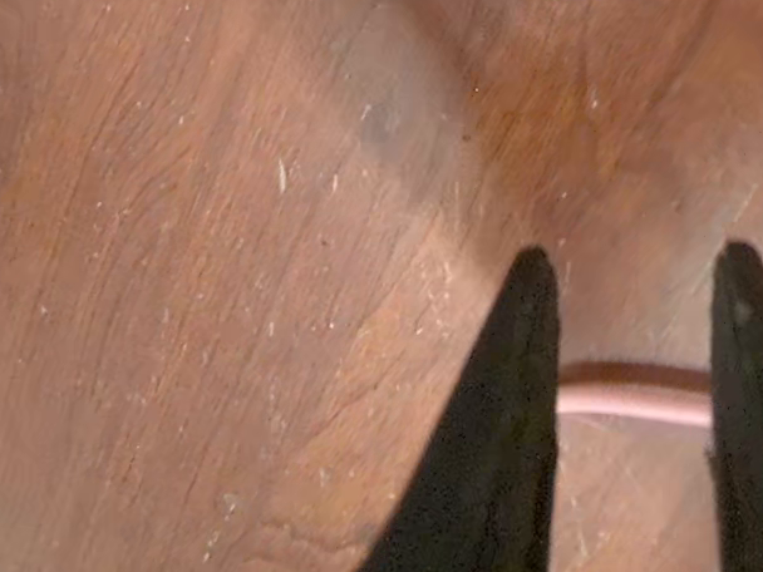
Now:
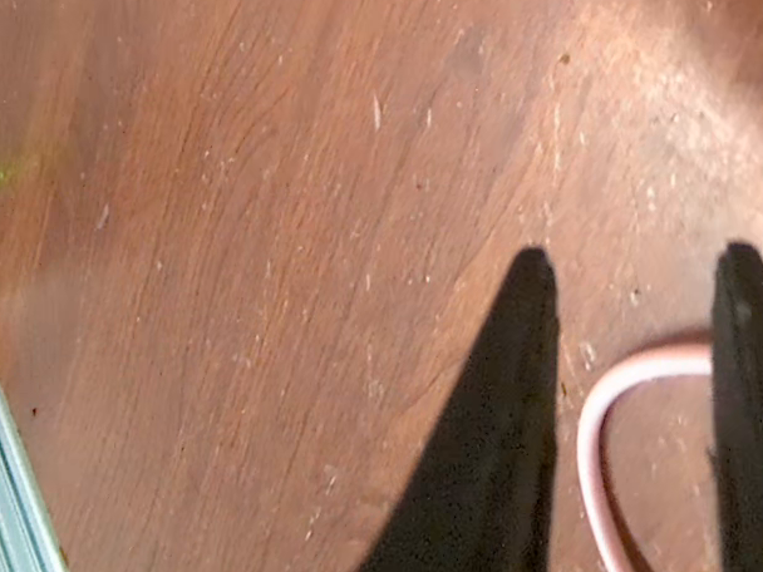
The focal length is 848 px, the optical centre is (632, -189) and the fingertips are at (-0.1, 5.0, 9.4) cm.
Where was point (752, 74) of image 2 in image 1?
[629, 162]
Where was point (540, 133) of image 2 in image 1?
[441, 202]
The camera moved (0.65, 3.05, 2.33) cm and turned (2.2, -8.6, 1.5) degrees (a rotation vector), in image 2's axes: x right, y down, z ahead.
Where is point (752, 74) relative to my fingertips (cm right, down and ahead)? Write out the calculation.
Same point in image 1: (629, 162)
Lens distortion: small, but non-square pixels can throw off triangulation
Depth by eye ≈ 14.0 cm
Right of the camera ≈ 2.0 cm
Down from the camera ≈ 4.1 cm
Offset = (right, down, depth) − fingertips = (2.0, 4.1, 14.0) − (-0.1, 5.0, 9.4) = (2.1, -0.9, 4.6) cm
Between the fingers? no
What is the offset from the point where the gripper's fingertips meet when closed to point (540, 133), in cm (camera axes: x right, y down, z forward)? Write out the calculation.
Same point in image 1: (441, 202)
Lens distortion: small, but non-square pixels can throw off triangulation
Depth by eye ≈ 16.8 cm
Right of the camera ≈ -1.8 cm
Down from the camera ≈ 6.0 cm
Offset = (right, down, depth) − fingertips = (-1.8, 6.0, 16.8) − (-0.1, 5.0, 9.4) = (-1.7, 1.0, 7.4) cm
Between the fingers? no
